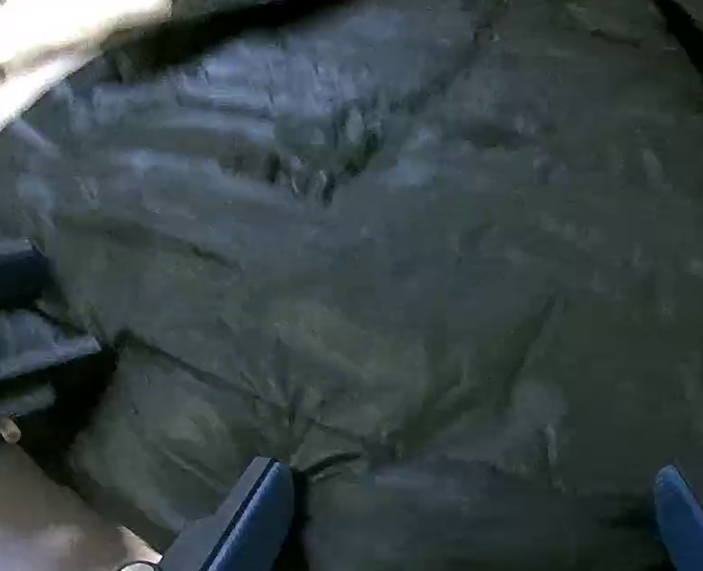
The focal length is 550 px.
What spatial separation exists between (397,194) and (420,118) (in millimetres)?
74

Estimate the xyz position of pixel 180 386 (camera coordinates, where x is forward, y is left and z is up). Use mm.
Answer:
(148, 49, -27)

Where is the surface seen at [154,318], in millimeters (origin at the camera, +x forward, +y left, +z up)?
(172, 64, -10)

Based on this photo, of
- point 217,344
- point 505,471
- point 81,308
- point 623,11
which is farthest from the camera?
point 623,11

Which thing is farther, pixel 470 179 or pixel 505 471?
pixel 470 179

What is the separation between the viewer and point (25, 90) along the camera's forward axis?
0.437 meters

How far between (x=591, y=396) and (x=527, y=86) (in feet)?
0.735

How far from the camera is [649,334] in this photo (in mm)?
151

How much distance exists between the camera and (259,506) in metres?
0.098

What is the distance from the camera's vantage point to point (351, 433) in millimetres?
133

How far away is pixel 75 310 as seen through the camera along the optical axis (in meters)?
0.183

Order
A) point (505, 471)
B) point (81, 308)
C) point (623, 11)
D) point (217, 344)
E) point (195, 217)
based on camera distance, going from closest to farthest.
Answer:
point (505, 471)
point (217, 344)
point (81, 308)
point (195, 217)
point (623, 11)

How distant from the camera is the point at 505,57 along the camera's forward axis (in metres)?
0.330

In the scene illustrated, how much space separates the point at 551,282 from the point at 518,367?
4.0 cm

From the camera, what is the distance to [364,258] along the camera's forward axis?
7.43 inches

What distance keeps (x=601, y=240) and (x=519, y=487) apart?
110 mm

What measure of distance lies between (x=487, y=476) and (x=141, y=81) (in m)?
0.345

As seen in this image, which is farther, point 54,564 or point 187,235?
point 187,235

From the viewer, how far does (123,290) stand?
0.185 m

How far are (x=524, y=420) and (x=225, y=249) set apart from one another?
121 mm

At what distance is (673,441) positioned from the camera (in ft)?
0.401

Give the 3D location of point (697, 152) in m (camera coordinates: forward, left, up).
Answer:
(0.242, -0.177, 0.074)

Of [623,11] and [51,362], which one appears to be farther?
[623,11]
